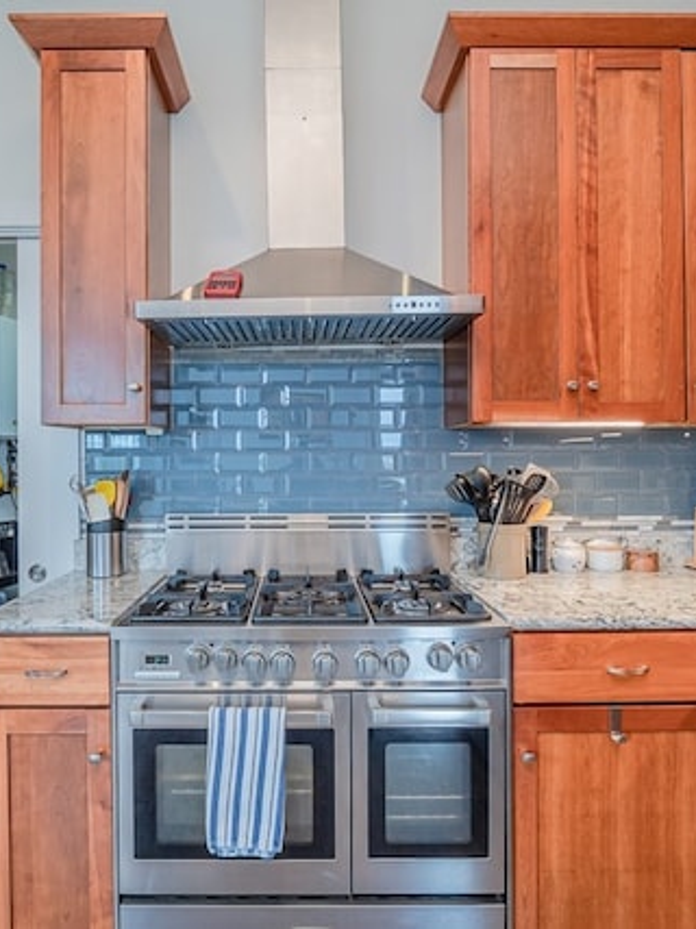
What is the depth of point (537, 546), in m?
2.240
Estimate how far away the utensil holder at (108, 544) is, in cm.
218.6
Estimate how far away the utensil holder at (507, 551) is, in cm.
210.7
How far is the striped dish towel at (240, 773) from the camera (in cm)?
158.5
